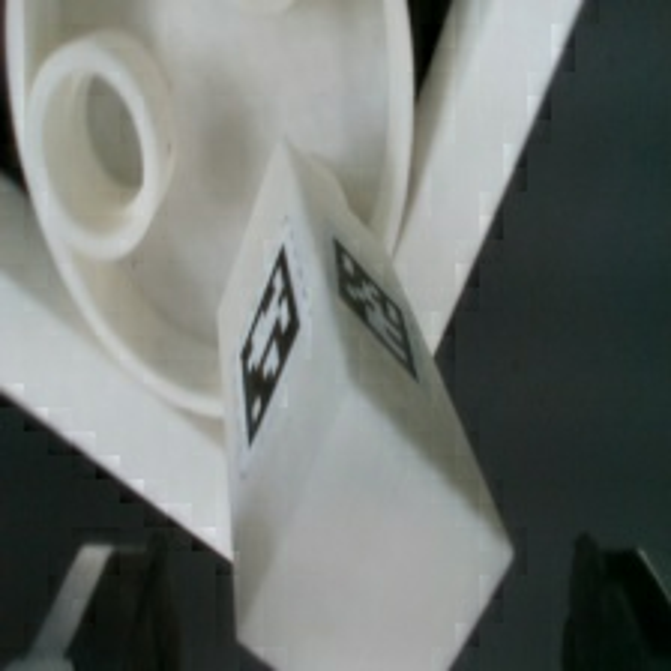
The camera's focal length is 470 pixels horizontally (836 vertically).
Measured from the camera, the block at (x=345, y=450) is 7.6 centimetres away.
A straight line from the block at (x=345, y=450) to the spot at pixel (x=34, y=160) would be 9.8 centimetres long.
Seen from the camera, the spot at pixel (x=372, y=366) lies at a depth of 8.2 centimetres.
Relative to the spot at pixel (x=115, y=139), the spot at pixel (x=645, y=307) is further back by 3.7 centimetres.
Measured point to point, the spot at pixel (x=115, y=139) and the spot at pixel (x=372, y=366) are 10.0 centimetres apart.
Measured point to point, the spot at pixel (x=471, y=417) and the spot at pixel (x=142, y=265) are 12.3 centimetres apart.
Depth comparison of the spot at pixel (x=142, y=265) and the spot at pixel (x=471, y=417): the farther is the spot at pixel (x=471, y=417).
